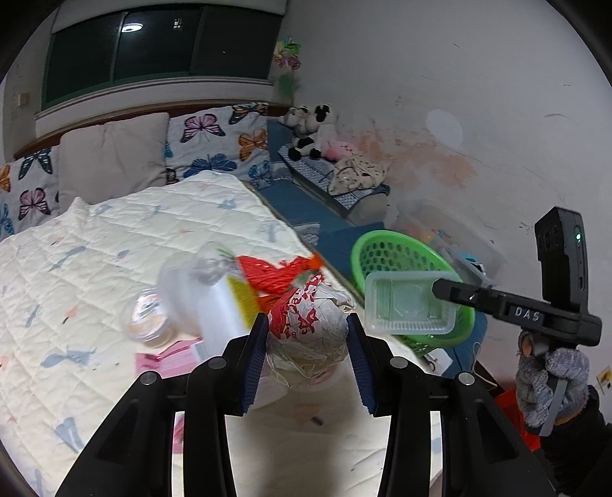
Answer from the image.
Q1. What's the spatial distance between point (298,458) and point (324,439)? Answer in m.
A1. 0.032 m

Q2. From this vantage point, how far off is point (298,458)? Answer in m.
A2. 0.153 m

Q3. Checking: how far is point (324,439) from my camera right now? Answer in m.
A3. 0.171 m

Q4. From the camera, how far is point (126,293)? Answer in m.
A4. 0.240 m

Q5. Where along the depth axis is point (456,254), counting from the camera? Answer in m.
A5. 0.607 m

Q6. Looking at this photo, what's the depth of point (308,218)? Answer in m.
A6. 1.070 m

Q7. I need to know: is point (372,307) nearer the camera than point (184,233) is? Reply YES or NO.
A7. YES

Q8. Estimate how far point (126,293) lies from point (456,254) in the physical scene. Answer in m.
A8. 0.781 m

